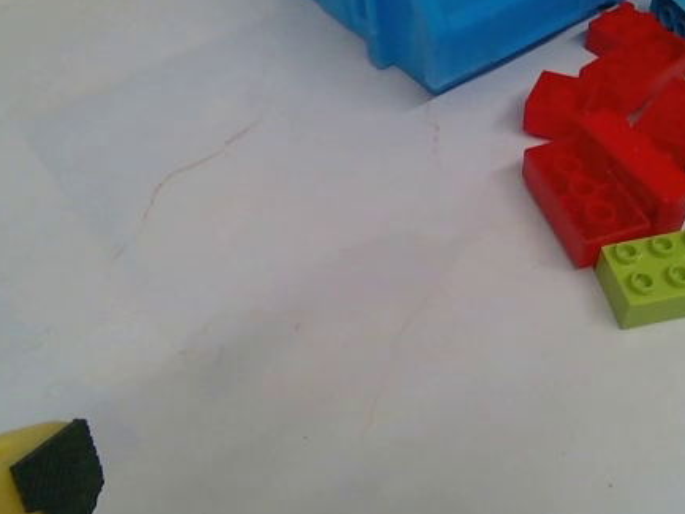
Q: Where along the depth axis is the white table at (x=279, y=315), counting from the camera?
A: 28.8 centimetres
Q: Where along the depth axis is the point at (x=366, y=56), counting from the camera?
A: 39.9 centimetres
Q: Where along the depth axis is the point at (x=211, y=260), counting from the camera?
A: 31.4 centimetres
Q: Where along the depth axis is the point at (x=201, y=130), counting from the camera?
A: 37.7 centimetres
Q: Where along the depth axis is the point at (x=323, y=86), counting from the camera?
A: 38.7 centimetres
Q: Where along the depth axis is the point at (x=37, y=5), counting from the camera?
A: 50.3 centimetres
